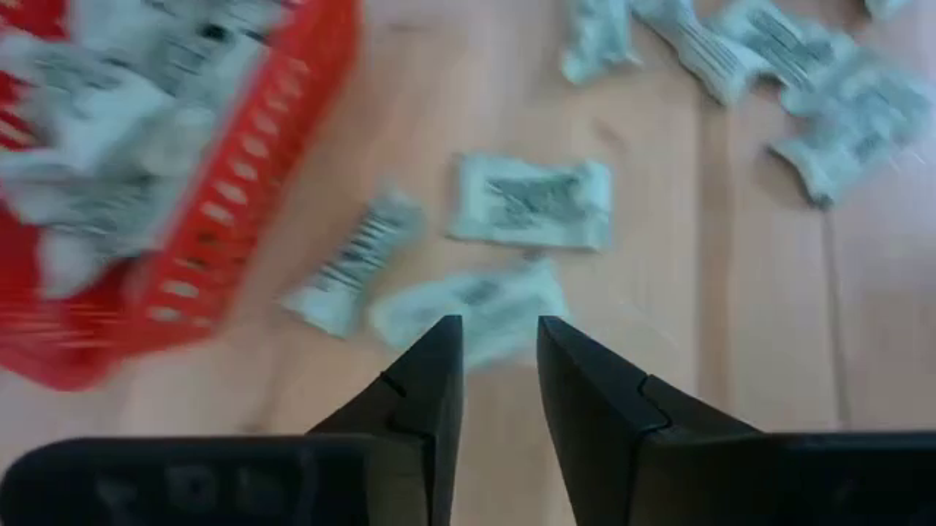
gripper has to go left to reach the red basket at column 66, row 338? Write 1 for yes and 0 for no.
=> 1
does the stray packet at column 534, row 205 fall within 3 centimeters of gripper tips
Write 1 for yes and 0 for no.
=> 0
